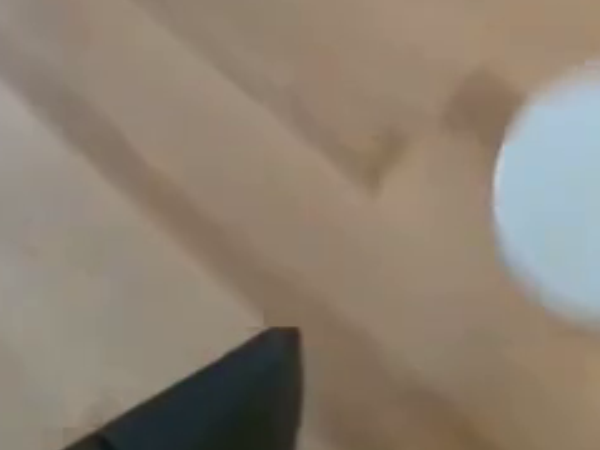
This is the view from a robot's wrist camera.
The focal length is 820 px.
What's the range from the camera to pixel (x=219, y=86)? The camera is 9.3in from pixel (x=219, y=86).
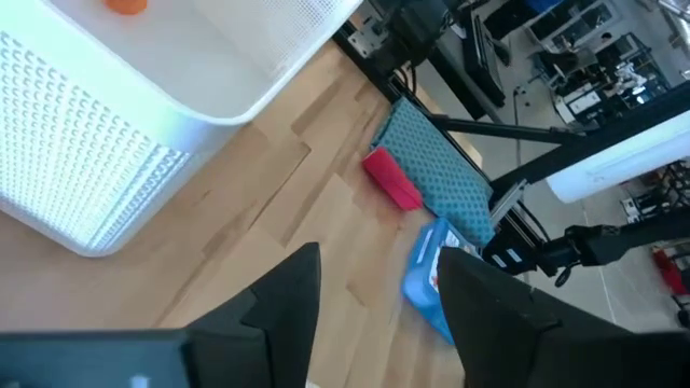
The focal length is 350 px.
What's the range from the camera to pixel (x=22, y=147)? The camera is 6.3in from pixel (x=22, y=147).
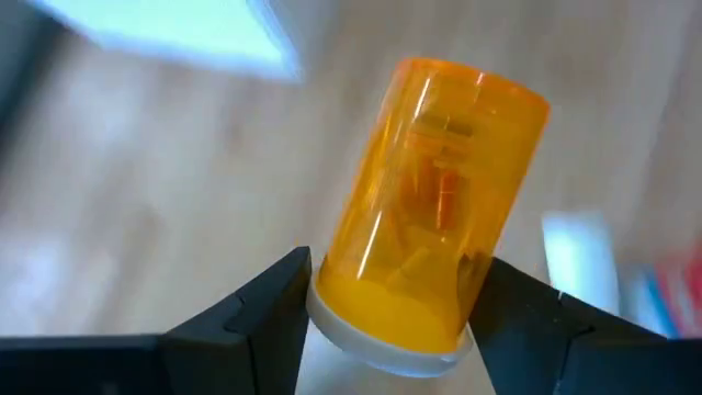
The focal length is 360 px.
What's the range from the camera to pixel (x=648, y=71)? The camera is 10.4in from pixel (x=648, y=71).
